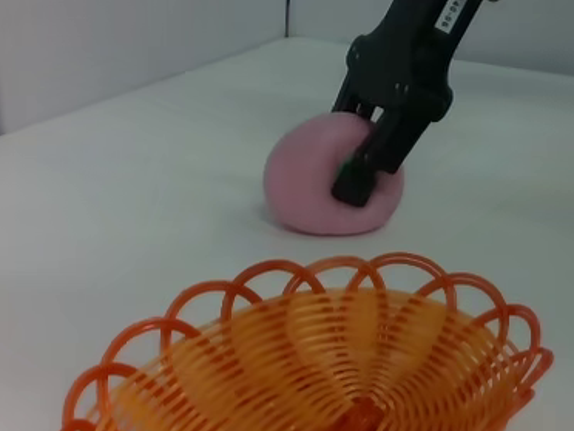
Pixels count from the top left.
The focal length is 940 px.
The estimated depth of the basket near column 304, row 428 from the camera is 31.8 centimeters.
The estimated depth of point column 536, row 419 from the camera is 33.8 centimeters.
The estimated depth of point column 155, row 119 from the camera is 65.4 centimeters.
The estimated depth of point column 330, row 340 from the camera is 34.9 centimeters.
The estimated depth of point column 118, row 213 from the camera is 50.0 centimeters.
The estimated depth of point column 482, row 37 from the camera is 83.0 centimeters.
